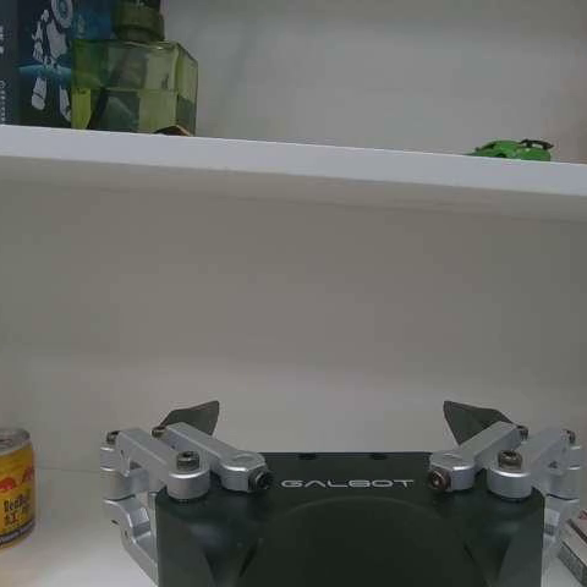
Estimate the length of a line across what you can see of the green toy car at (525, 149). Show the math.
Physical size ≈ 4.7 cm
Opposite edges: (480, 146), (551, 151)
Size in pixels = √((551 - 480)² + (151 - 146)²) = 71 px
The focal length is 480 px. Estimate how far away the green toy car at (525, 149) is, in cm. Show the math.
Distance = focal length · physical size / size in pixels = 480 · 4.7 / 71 = 31.8 cm
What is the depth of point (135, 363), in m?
0.55
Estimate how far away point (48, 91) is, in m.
0.36
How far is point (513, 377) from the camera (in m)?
0.54
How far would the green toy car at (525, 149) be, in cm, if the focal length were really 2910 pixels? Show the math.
Distance = focal length · physical size / size in pixels = 2910 · 4.7 / 71 = 192.6 cm
